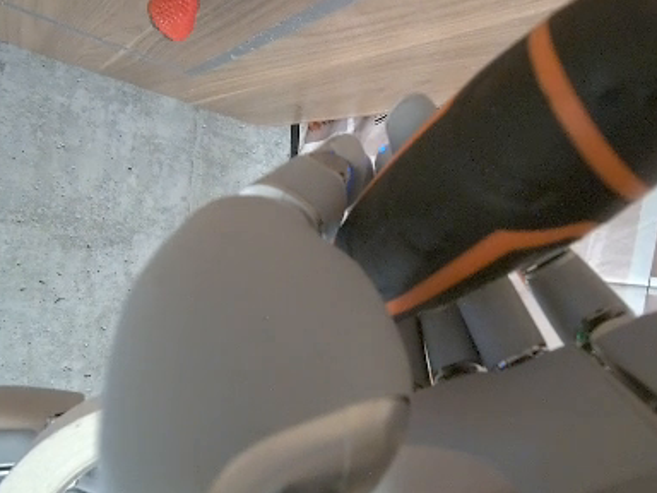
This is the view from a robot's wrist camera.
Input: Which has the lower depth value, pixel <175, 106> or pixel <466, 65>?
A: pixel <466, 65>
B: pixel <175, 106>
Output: A
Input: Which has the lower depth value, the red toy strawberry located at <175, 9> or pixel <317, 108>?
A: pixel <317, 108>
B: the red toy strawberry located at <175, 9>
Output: B
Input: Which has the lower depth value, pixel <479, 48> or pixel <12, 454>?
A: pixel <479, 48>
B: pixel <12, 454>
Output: B
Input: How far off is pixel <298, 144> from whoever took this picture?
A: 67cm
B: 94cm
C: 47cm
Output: B
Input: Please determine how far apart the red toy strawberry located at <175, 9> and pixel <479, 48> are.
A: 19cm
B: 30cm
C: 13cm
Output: B
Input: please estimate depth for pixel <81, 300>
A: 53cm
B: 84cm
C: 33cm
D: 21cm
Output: B
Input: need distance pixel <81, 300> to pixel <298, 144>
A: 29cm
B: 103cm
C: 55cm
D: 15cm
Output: C
